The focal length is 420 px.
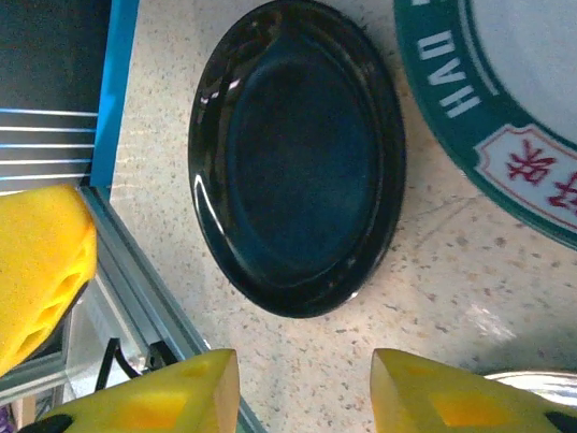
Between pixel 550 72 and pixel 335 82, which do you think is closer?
pixel 550 72

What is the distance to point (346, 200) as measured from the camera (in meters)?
0.189

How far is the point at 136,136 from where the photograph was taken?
1.156 feet

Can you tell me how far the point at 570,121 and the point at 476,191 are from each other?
4.0 centimetres

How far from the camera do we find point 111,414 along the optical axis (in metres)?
0.066

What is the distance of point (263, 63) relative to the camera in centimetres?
20.7

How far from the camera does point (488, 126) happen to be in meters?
0.133

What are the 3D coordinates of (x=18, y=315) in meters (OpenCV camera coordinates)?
(-0.079, 0.029, 0.124)

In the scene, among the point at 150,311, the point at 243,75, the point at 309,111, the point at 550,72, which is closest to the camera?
the point at 550,72

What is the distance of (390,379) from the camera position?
7.4 centimetres

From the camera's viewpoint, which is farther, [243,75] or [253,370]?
[253,370]

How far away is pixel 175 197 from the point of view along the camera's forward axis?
12.46 inches

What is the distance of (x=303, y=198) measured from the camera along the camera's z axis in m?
0.208

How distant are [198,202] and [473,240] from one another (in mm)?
159

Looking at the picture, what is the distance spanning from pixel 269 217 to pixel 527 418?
0.176 meters

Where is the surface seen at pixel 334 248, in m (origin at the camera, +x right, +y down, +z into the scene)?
(0.021, 0.015, 0.193)

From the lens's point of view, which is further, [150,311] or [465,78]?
[150,311]

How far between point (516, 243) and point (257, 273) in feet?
0.426

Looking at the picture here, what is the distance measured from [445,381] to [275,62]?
0.169 meters

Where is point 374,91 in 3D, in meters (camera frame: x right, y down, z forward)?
(0.033, -0.048, 0.160)

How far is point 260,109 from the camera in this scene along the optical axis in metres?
0.221

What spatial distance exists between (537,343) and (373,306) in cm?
6.9

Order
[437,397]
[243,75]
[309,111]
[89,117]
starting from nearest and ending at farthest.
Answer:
[437,397] < [309,111] < [243,75] < [89,117]
